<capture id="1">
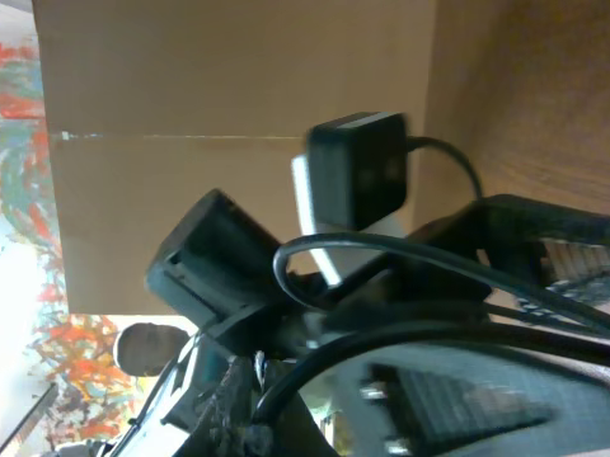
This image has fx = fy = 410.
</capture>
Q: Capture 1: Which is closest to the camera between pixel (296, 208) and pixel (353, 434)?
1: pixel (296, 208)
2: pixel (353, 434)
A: 2
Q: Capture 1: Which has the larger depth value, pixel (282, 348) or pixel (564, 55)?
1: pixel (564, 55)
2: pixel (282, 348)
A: 1
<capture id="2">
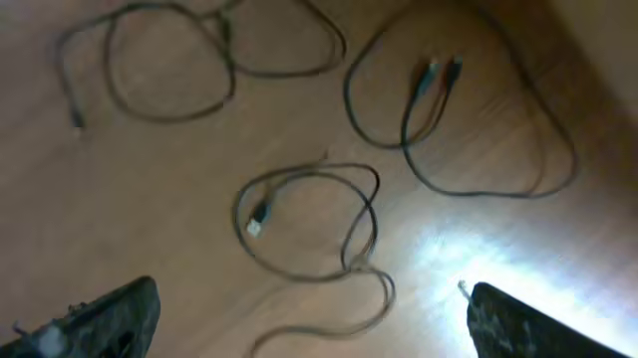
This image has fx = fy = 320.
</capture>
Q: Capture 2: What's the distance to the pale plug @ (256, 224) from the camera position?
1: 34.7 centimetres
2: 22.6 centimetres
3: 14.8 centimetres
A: 1
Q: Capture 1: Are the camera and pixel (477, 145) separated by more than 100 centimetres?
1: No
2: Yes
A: 1
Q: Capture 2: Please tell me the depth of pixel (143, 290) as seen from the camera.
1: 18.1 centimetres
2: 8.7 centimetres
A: 2
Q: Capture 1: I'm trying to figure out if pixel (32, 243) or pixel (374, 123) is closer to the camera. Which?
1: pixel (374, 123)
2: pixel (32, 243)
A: 1
